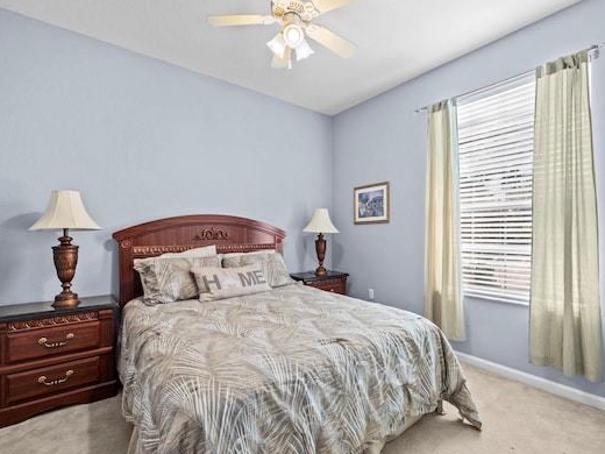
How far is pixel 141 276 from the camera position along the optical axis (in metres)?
2.70

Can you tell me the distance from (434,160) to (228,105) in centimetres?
220

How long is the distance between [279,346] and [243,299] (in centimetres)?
107

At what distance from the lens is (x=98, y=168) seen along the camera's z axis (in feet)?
9.46

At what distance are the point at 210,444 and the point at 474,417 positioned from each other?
1563 millimetres

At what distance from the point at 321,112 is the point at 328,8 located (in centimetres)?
234

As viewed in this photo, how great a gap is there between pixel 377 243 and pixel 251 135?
1874 mm

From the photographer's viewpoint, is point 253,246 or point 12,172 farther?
point 253,246

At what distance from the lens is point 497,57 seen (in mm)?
2586

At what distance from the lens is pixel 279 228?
3.84m

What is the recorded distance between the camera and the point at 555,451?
162 cm

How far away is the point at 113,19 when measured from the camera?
2.60 meters

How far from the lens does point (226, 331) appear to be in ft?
5.99

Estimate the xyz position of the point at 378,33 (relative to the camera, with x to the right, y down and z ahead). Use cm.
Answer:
(62, -155, 259)

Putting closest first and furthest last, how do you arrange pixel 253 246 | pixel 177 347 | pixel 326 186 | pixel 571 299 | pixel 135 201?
pixel 177 347
pixel 571 299
pixel 135 201
pixel 253 246
pixel 326 186

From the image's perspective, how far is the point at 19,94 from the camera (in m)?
2.61

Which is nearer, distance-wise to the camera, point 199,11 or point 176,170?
point 199,11

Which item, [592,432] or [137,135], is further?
[137,135]

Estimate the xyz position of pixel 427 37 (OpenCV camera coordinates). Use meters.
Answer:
(1.03, -1.54, 2.60)

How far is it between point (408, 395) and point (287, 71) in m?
2.98

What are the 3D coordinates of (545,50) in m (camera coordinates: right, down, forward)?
(1.80, -1.31, 2.29)

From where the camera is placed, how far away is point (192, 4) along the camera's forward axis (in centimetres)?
238

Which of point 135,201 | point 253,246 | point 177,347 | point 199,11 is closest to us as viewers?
point 177,347
